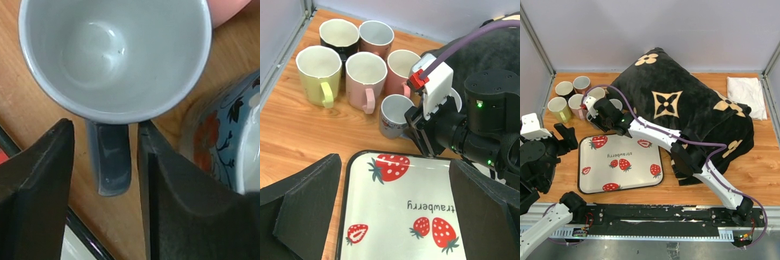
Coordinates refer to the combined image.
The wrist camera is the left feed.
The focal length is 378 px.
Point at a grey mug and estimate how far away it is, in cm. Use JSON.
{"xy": [116, 28], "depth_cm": 16.5}
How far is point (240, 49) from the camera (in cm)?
23.5
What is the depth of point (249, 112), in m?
0.12
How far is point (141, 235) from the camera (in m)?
0.21
